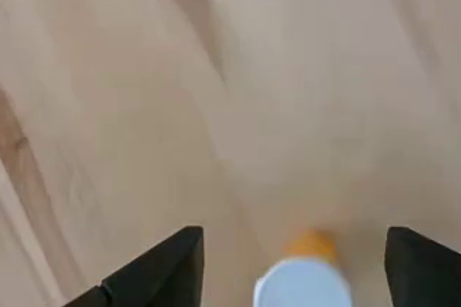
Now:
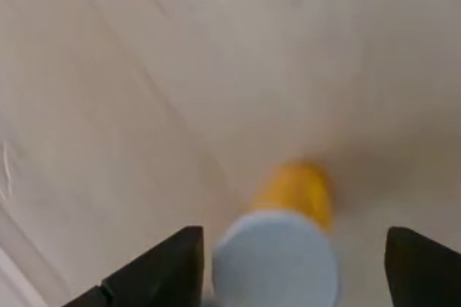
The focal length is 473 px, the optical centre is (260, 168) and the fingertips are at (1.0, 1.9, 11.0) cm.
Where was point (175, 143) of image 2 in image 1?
[221, 196]
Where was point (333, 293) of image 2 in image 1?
out of view
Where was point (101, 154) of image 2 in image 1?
[155, 195]
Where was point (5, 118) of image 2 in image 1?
[81, 152]
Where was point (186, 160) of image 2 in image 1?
[228, 212]
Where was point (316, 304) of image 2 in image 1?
out of view
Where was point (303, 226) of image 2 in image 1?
[321, 269]
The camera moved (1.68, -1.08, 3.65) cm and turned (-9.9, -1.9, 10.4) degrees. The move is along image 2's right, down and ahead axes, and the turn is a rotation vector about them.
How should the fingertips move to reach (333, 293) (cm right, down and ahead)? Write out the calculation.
Match in image 1: out of view, so can't triangulate
Estimated depth ≈ 9.7 cm
Right of the camera = (x − centre x) × depth ÷ focal length = (333 − 260) × 9.7 ÷ 473 = 1.5 cm
Down from the camera = (y − centre y) × depth ÷ focal length = (293 − 168) × 9.7 ÷ 473 = 2.6 cm
Offset = (right, down, depth) − fingertips = (1.5, 2.6, 9.7) − (1.0, 1.9, 11.0) = (0.5, 0.7, -1.3) cm
Between the fingers? yes
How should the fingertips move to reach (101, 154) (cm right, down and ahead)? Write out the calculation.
Match in image 1: (155, 195)
Lens distortion: small
With the camera's turn undone = (155, 195) rotated by (9.9, 1.9, -10.4) degrees = (170, 131)
Disparity in x = 170 − 101 = 69 px
Pixels from centre = 170 − 260 = -90 px
Depth = (focal length × move right − pixels from centre × move ahead) ÷ disparity = (473 × 1.68 − (-90) × 3.65) ÷ 69 = (794.64 − (-328.5)) ÷ 69 = 1123.14 ÷ 69 = 16.3 cm
Right of the camera = (x − centre x) × depth ÷ focal length = (101 − 260) × 16.3 ÷ 473 = -5.5 cm
Down from the camera = (y − centre y) × depth ÷ focal length = (154 − 168) × 16.3 ÷ 473 = -0.5 cm
Offset = (right, down, depth) − fingertips = (-5.5, -0.5, 16.3) − (1.0, 1.9, 11.0) = (-6.5, -2.4, 5.3) cm
Between the fingers? no
